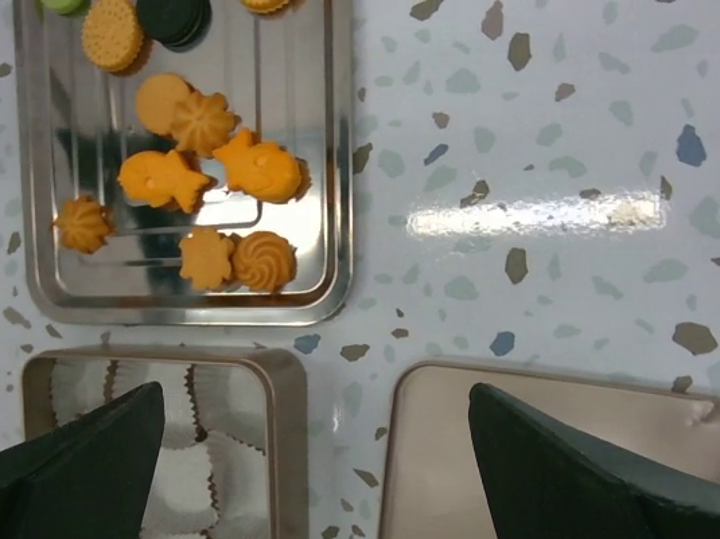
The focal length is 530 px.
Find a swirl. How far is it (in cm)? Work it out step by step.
Position in the image: (265, 262)
Edge pixels: (233, 261), (295, 261)
Span in the image = 295 - 233 = 62 px
Real span: about 4.0 cm
Distance = focal length * real span / span in the image = 530 * 4.0 / 62 = 34.2 cm
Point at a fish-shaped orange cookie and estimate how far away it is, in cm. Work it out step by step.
Position in the image: (263, 171)
Edge pixels: (245, 191), (270, 143)
Span in the image = sqrt((270 - 245)^2 + (191 - 143)^2) = 54 px
Real span: about 3.3 cm
Distance = focal length * real span / span in the image = 530 * 3.3 / 54 = 32.4 cm
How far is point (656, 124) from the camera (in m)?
0.274
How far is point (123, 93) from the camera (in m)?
0.377
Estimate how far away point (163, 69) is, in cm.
36.5
